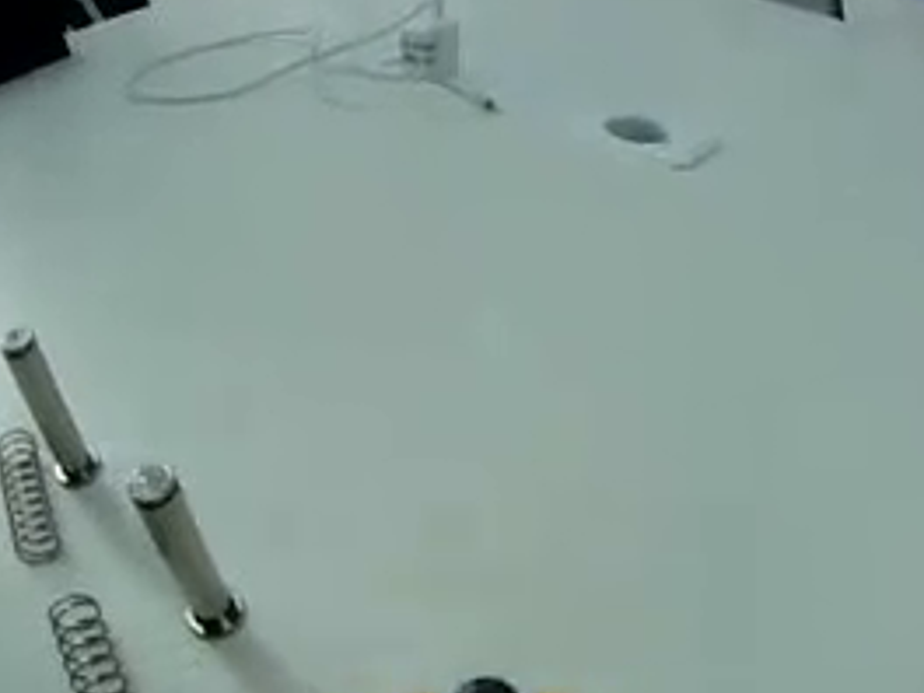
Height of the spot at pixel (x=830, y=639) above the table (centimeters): 0.0
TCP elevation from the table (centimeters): 4.7
